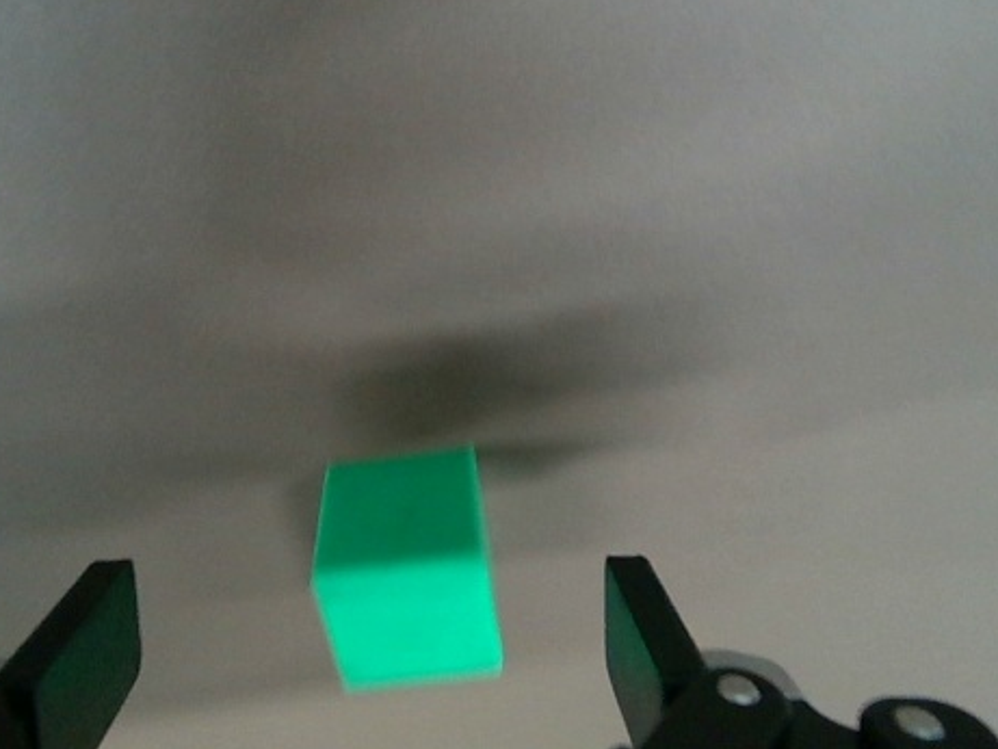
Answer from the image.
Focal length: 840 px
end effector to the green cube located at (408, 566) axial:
1 cm
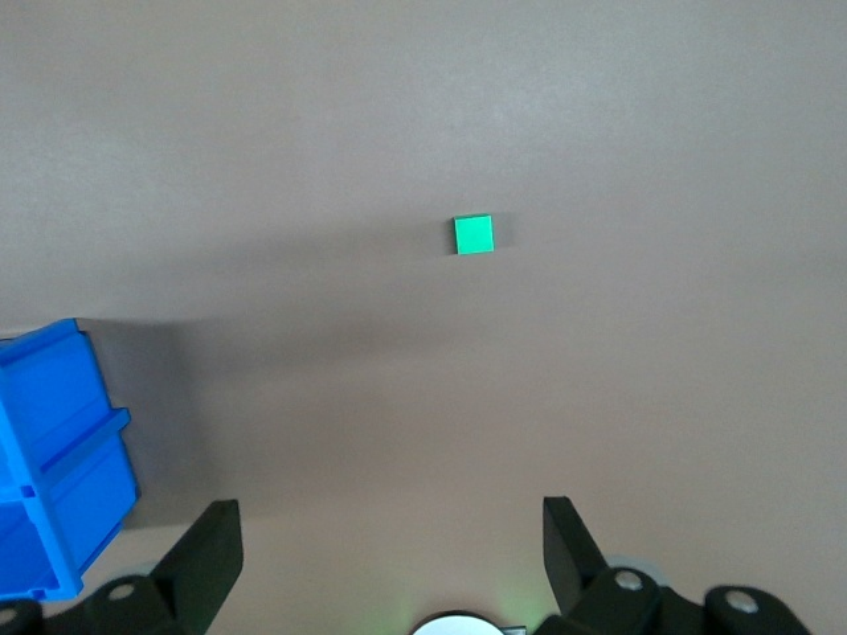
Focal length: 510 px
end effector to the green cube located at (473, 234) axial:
36 cm
